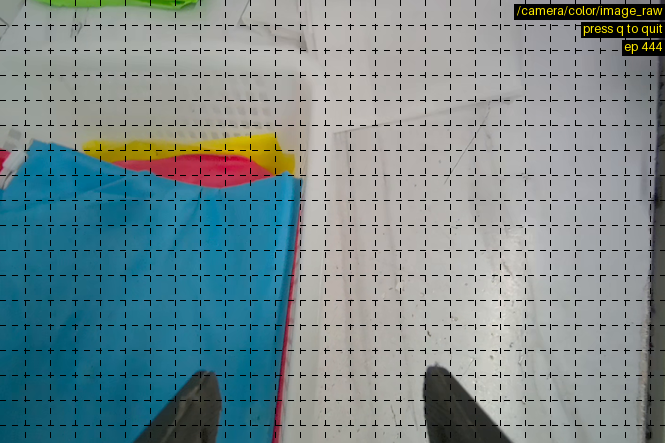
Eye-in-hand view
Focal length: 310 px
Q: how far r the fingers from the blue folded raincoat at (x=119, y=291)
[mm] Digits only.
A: 160
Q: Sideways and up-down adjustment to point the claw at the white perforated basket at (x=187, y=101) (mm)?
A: left: 94, then up: 42
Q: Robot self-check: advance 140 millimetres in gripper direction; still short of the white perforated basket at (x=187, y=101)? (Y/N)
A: Y
